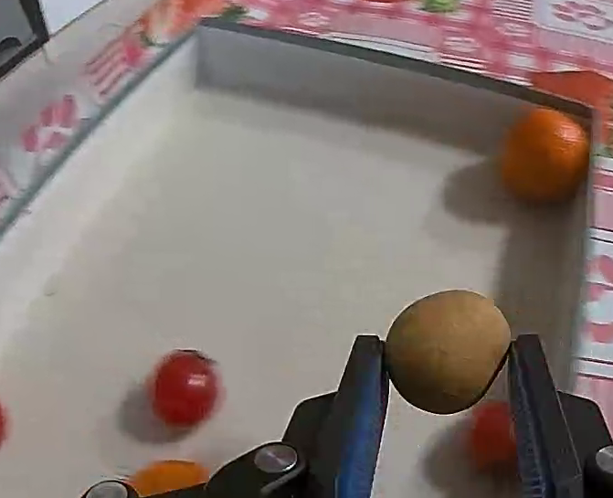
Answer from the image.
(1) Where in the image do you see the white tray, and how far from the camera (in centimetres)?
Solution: (x=261, y=176), 25.3 centimeters
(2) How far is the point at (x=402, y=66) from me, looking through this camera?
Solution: 25.1 centimeters
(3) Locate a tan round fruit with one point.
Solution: (x=449, y=353)
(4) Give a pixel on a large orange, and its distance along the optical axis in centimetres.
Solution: (x=544, y=153), 20.8 centimeters
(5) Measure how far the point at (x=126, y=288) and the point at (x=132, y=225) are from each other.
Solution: 3.3 centimeters
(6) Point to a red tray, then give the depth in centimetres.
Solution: I don't see a red tray.
